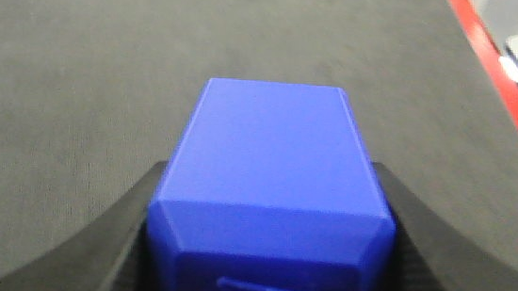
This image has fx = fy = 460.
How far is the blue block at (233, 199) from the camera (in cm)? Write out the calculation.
Real span ≈ 4.6 cm
Endpoints: (153, 199), (384, 199)
Span in the image = 384 - 153 = 231 px
Distance = focal length × real span / span in the image = 460 × 4.6 / 231 = 9.2 cm
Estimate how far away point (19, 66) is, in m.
0.49
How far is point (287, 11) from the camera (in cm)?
62.8
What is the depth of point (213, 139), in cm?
11.0
